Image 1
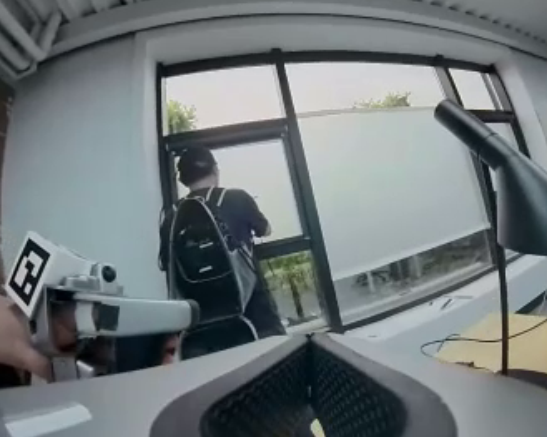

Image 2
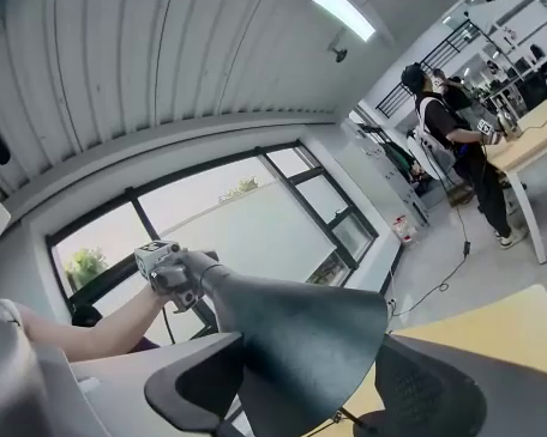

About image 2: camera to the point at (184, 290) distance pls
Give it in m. 0.35 meters
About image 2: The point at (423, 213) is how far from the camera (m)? 2.38 meters
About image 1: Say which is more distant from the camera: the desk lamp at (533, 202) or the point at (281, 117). the point at (281, 117)
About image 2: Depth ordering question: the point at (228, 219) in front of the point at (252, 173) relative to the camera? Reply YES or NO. YES
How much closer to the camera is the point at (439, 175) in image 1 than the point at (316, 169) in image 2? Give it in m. 1.05 meters
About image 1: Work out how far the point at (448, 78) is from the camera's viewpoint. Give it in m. 1.93 meters
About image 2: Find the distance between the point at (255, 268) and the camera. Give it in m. 1.79 meters
